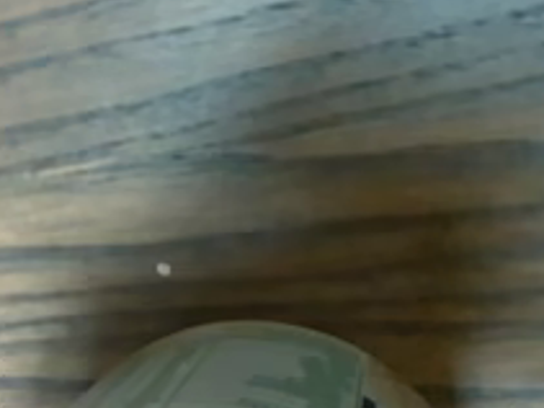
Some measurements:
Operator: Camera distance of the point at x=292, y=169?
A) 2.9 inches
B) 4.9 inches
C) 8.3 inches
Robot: B) 4.9 inches
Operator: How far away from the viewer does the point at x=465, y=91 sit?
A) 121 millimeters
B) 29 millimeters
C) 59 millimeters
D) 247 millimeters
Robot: A) 121 millimeters
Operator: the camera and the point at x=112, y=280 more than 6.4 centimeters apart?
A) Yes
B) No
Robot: A) Yes
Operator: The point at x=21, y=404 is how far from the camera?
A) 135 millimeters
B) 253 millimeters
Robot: A) 135 millimeters
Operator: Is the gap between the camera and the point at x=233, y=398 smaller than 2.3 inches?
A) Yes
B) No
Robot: B) No
